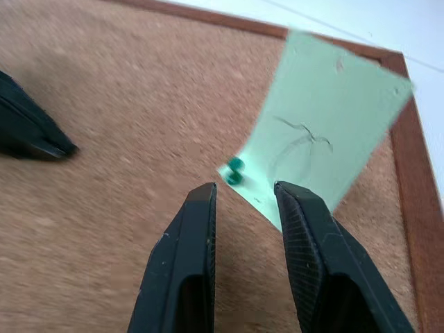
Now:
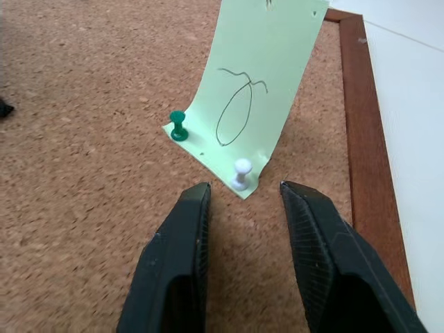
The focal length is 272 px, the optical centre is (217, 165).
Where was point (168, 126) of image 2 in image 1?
[222, 169]
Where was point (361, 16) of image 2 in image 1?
[401, 55]
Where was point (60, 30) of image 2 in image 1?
[116, 68]
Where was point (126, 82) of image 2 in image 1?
[180, 123]
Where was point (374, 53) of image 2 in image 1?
[415, 91]
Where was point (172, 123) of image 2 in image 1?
[226, 167]
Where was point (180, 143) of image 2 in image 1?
[236, 189]
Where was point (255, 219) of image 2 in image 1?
hidden
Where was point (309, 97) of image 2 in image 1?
hidden
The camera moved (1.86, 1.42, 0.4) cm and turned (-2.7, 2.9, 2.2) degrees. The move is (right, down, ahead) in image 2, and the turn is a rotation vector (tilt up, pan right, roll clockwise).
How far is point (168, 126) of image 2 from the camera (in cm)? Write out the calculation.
Match in image 1: (222, 169)
Lens distortion: small
With the camera's turn undone = (222, 169) rotated by (2.7, -2.9, -2.2) degrees = (208, 156)
Parallax in x = 208 − 168 = 40 px
Pixels from centre = 208 − 217 = -9 px
Depth = (focal length × move right − pixels from centre × move ahead) / parallax = (272 × 1.86 − (-9) × 0.4) / 40 = (505.92 − (-3.6)) / 40 = 509.52 / 40 = 12.7 cm
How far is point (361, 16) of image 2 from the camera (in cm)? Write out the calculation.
Match in image 1: (401, 55)
Lens distortion: small
With the camera's turn undone = (401, 55) rotated by (2.7, -2.9, -2.2) degrees = (381, 37)
Parallax in y = 37 − 16 = 21 px
Pixels from centre = 37 − 165 = -128 px
Depth = (focal length × move down − pixels from centre × move ahead) / parallax = (272 × 1.42 − (-128) × 0.4) / 21 = (386.24 − (-51.2)) / 21 = 437.44 / 21 = 20.8 cm
